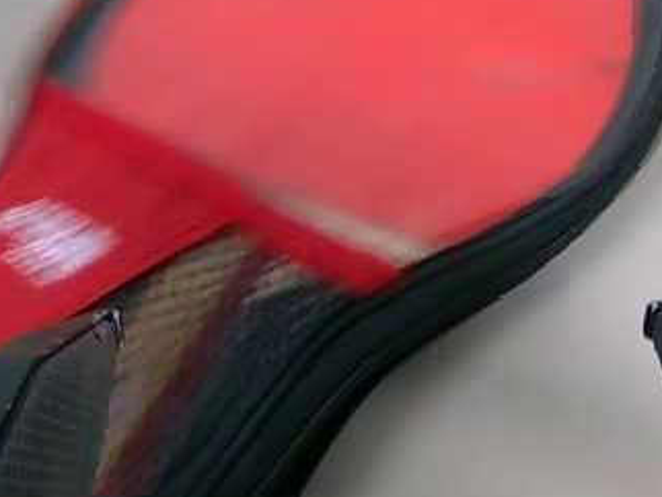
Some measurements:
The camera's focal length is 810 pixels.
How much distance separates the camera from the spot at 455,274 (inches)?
6.5 inches
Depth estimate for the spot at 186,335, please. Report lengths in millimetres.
163 millimetres
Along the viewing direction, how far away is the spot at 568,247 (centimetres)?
18.3 centimetres
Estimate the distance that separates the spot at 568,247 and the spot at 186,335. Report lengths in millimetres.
86 millimetres
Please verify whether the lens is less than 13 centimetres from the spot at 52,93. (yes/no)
No
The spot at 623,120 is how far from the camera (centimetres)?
17.9 centimetres
